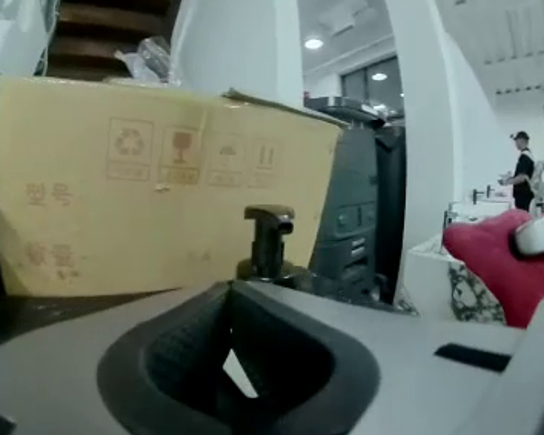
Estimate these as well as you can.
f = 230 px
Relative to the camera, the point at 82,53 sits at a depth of 106 cm.
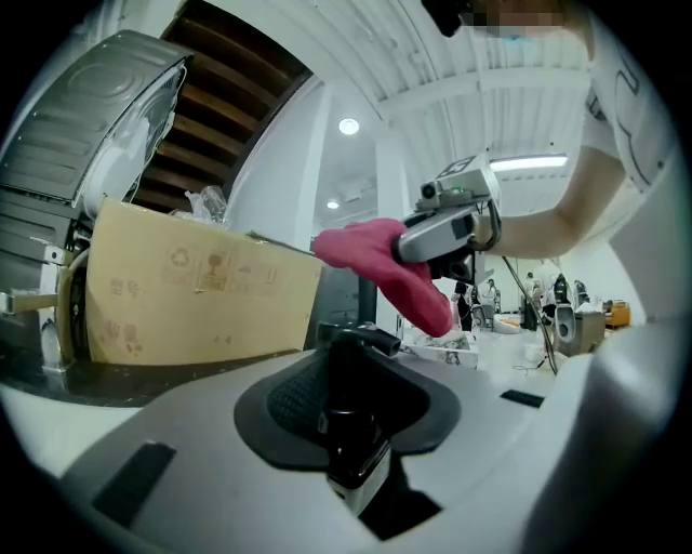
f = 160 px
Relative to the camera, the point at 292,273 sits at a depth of 39 cm.
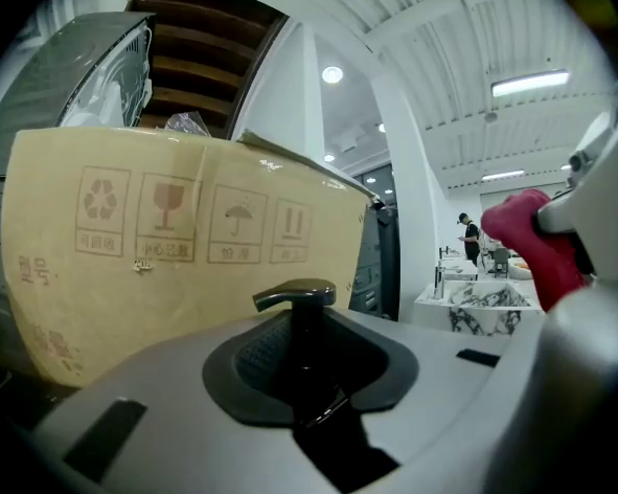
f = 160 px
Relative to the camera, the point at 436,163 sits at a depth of 275 cm.
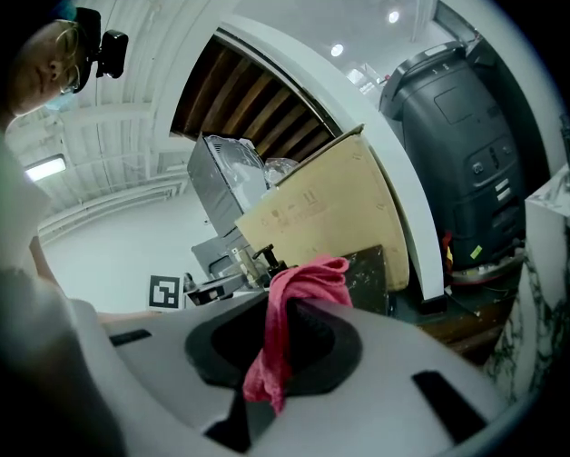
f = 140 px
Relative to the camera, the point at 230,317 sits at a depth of 6 cm.
